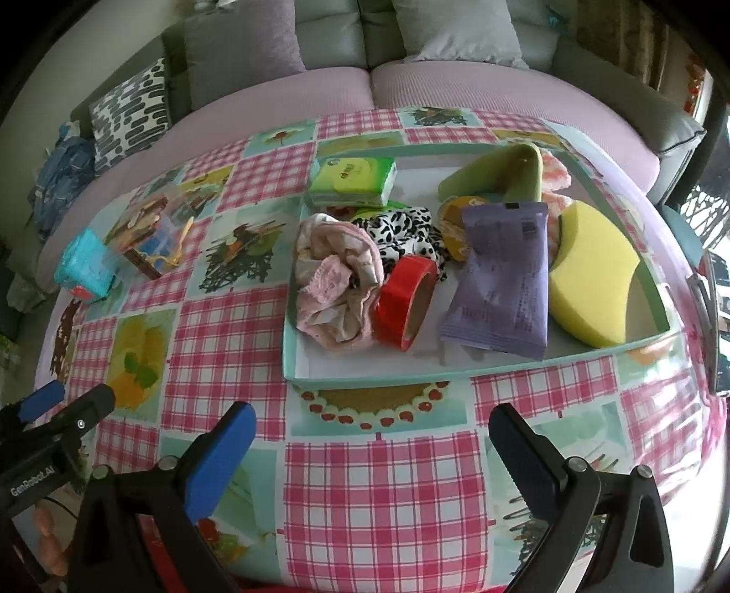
Prompt: In this picture, how far from the camera is the spot at pixel <529, 534>?
Response: Estimated at 4.5 inches.

Prompt: Estimate the real-world distance between the spot at pixel <354, 519> and the spot at pixel <529, 534>.
Response: Just about 4.4 inches.

Prompt: Say whether the spot at pixel <513, 261> is located less than 3 inches from the camera that shot this.
Response: No

Prompt: camera to the spot at pixel <452, 310> distance pls
Response: 6.3 inches, roughly.

Prompt: Estimate the camera's range to the spot at pixel <354, 519>.
Response: Roughly 5.4 inches from the viewpoint.

Prompt: What distance separates the spot at pixel <452, 310> from the spot at pixel <326, 412>?
Response: About 4.0 inches.

